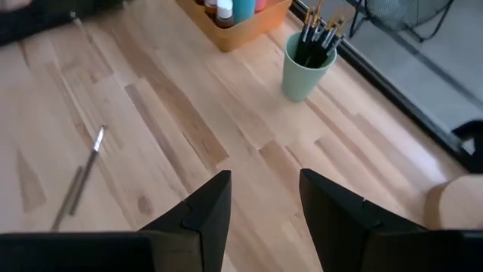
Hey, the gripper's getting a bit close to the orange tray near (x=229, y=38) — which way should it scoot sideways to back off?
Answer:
Right.
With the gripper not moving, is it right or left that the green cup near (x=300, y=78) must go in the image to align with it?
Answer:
Left.
